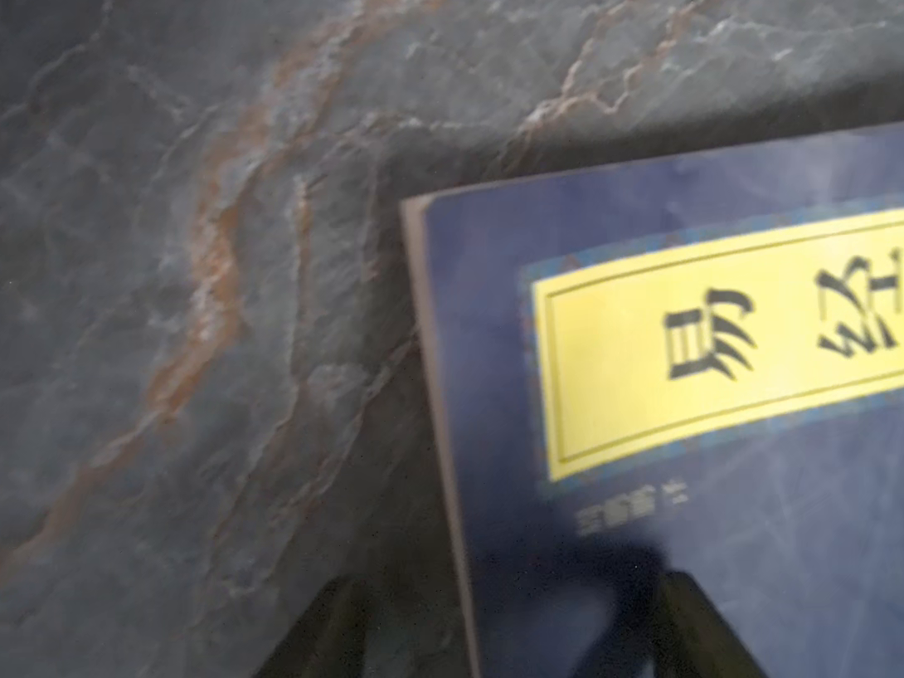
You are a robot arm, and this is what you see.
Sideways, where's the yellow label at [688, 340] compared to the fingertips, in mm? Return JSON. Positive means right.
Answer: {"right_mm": 32}
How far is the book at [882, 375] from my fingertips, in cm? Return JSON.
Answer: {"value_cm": 7.8}
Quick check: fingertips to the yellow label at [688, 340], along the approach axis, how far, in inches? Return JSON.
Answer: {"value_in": 0.6}
